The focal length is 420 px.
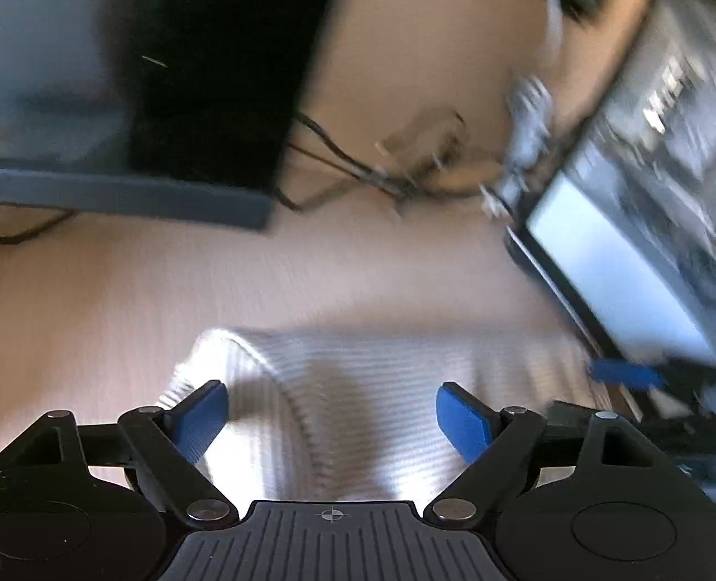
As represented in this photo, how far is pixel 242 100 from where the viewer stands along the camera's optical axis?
0.145 m

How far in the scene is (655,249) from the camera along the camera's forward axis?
0.334 metres

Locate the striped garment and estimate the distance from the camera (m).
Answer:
[385,394], 0.173 m

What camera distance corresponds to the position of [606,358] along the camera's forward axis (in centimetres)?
36.9

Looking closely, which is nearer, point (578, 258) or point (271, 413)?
point (271, 413)

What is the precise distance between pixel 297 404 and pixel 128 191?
0.109 meters

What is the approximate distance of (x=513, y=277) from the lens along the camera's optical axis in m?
0.458

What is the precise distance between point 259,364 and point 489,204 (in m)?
0.472

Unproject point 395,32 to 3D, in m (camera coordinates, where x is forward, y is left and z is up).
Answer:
(0.342, -0.039, 0.246)

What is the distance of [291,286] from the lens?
0.977 ft

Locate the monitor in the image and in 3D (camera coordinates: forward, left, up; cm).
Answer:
(78,59), at (11.5, 10.7, 9.1)

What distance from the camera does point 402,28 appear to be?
0.341 metres

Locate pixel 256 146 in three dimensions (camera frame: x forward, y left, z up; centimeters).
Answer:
(15.8, 4.1, 5.8)

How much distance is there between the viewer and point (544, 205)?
1.525 ft

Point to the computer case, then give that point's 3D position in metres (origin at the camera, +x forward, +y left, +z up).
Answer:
(664, 171), at (0.321, -0.312, 0.118)

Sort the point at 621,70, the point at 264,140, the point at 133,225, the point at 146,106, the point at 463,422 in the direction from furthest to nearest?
the point at 621,70 → the point at 133,225 → the point at 264,140 → the point at 146,106 → the point at 463,422

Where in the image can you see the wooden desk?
(106, 310)

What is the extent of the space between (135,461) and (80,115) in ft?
0.448

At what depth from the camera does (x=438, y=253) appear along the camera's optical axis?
16.51 inches

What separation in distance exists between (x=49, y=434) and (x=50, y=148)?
125 millimetres

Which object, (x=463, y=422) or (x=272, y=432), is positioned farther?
(x=272, y=432)
